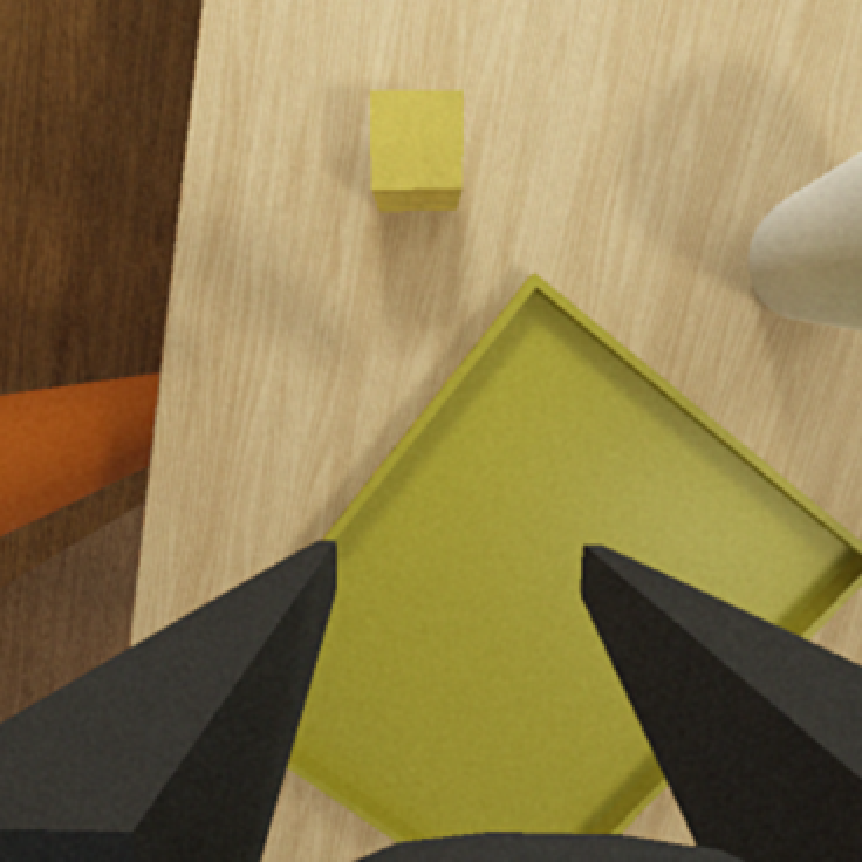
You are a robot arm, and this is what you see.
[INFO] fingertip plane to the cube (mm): 86
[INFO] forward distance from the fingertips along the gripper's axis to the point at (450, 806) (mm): 125
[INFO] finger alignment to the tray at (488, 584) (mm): right 25 / down 67
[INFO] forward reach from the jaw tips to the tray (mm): 124
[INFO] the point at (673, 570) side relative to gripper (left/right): right
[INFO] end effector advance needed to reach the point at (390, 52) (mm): 125
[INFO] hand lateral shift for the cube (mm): left 13
